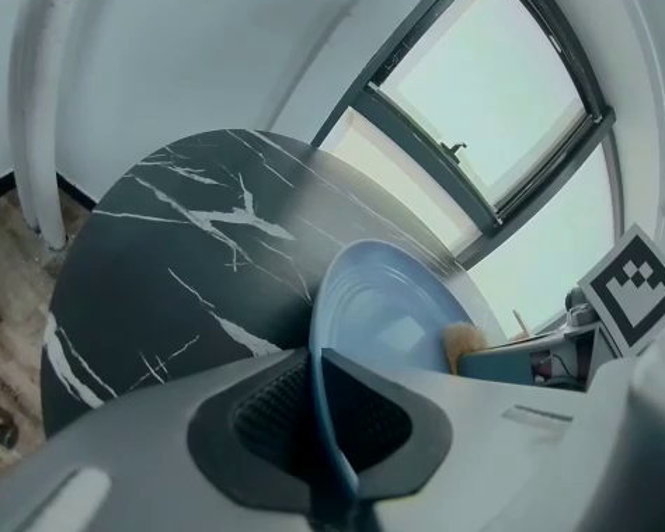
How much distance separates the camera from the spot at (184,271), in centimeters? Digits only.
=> 10.2
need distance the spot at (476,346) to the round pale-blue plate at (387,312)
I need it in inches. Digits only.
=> 4.0
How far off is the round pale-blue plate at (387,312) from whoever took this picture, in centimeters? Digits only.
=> 18.1
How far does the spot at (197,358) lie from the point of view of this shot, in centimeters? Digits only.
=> 8.3
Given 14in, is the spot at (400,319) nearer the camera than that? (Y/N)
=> Y.
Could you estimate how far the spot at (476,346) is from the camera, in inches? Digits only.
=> 7.3
